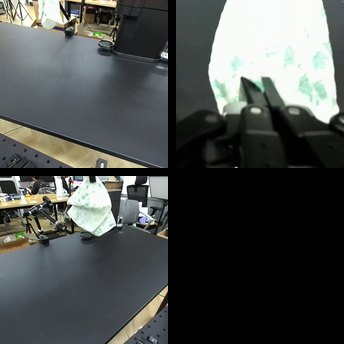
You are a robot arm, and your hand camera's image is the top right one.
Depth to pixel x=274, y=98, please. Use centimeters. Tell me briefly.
Looking through the camera, pixel x=274, y=98 is about 14.7 cm away.
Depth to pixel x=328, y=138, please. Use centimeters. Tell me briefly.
Looking through the camera, pixel x=328, y=138 is about 11.1 cm away.
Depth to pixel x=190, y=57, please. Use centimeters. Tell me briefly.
Looking through the camera, pixel x=190, y=57 is about 56.6 cm away.
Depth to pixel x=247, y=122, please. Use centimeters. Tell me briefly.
Looking through the camera, pixel x=247, y=122 is about 12.1 cm away.
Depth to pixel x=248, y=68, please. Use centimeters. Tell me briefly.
Looking through the camera, pixel x=248, y=68 is about 16.5 cm away.
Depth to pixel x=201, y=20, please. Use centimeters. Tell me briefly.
Looking through the camera, pixel x=201, y=20 is about 53.7 cm away.
